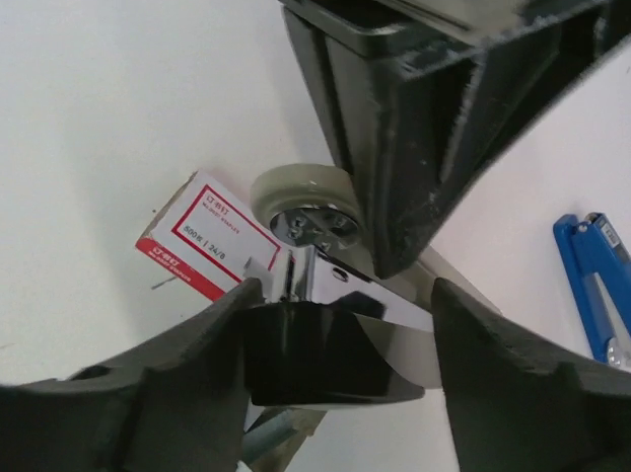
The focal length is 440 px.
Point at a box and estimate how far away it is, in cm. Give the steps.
Location: (204, 238)
Edge pixels: (166, 206), (244, 269)
Apparent size = sqrt((244 - 166)^2 + (269 - 206)^2) = 100 px
True size: about 3.9 cm
Depth = focal length * true size / apparent size = 440 * 3.9 / 100 = 17.2 cm
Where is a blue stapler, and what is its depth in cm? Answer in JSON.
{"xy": [591, 250], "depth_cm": 35.0}
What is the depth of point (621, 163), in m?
0.46
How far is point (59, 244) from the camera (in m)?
0.16
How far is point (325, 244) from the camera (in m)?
0.13
